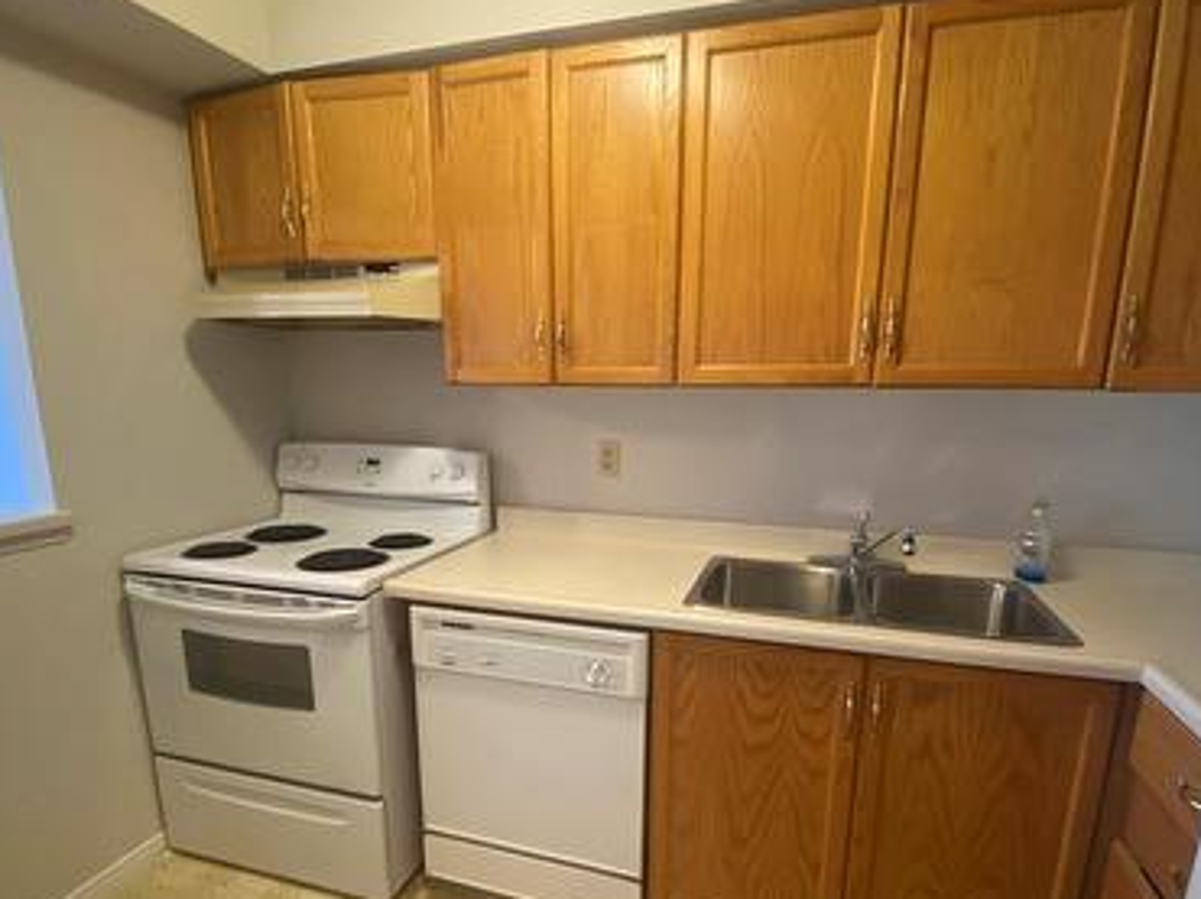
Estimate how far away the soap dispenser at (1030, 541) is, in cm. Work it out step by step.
Endpoints: (1041, 501), (1028, 583)
True span ≈ 21.1 cm
Span in pixels = √((1041 − 1028)² + (583 − 501)²) = 83 px
Focal length ≈ 700 px
Depth = focal length × true span / span in pixels = 700 × 21.1 / 83 = 178.0 cm
